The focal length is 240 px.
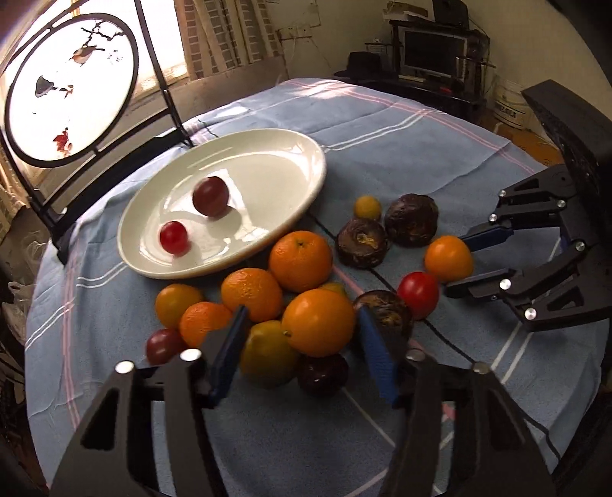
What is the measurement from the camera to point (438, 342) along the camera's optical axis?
129 mm

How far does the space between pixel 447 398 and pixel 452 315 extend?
97 millimetres

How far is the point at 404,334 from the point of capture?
0.395 feet

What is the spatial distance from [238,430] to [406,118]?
0.47m

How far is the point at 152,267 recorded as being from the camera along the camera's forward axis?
180mm

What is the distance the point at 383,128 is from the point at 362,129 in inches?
1.46

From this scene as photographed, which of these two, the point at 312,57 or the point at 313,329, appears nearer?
the point at 313,329

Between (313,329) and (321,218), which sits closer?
(313,329)

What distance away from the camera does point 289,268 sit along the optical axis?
15.3cm

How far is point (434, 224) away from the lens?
0.16 metres

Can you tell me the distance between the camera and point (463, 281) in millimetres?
131

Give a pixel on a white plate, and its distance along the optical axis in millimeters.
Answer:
(290,152), 284 millimeters

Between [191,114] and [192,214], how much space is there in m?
0.97

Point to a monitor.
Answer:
(432, 50)

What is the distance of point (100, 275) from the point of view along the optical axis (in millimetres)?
220

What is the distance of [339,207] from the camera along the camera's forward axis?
0.22 metres

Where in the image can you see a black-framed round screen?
(72,88)

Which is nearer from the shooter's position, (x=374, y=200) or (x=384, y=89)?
(x=374, y=200)

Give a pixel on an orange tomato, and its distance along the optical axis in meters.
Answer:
(448, 258), 0.138 meters

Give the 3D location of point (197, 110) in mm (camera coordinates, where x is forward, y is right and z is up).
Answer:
(892, -499, 672)

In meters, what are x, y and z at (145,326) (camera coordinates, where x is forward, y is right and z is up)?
(0.169, -0.141, -0.068)
